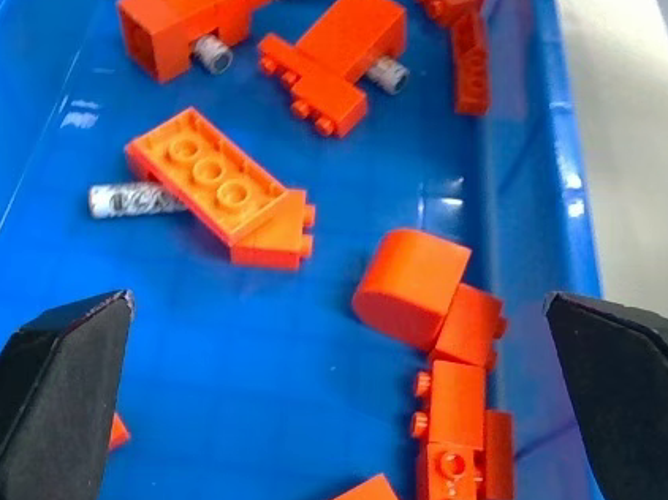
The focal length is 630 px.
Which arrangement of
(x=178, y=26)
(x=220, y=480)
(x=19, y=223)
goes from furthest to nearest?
(x=178, y=26), (x=19, y=223), (x=220, y=480)

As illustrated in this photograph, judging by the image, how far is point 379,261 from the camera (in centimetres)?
21.5

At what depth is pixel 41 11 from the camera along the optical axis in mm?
257

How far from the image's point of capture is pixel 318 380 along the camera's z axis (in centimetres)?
21.6

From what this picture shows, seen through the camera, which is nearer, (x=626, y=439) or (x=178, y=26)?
(x=626, y=439)

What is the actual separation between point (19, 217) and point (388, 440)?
16.5 cm

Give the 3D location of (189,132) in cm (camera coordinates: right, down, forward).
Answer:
(-5.7, -4.6, 24.7)

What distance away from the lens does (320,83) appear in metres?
0.277

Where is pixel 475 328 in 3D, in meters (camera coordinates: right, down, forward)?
(0.048, 0.027, 0.216)

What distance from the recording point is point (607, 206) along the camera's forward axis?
11.25 inches

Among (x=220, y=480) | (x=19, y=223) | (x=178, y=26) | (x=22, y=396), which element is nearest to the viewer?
(x=22, y=396)

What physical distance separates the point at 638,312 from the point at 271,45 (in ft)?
0.769

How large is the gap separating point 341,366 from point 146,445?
0.071 m

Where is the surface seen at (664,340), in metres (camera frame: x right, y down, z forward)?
(0.039, 0.011, 0.077)

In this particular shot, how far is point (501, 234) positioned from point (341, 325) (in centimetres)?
7.1

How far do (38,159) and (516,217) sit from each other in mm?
193

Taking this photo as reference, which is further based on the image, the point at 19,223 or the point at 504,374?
the point at 19,223

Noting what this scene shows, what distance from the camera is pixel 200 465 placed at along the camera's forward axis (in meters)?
0.197

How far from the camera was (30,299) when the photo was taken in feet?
0.729

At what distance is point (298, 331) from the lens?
8.87 inches

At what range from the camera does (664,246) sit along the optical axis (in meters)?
0.280

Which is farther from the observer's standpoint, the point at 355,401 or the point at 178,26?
the point at 178,26

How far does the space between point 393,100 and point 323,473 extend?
173 millimetres
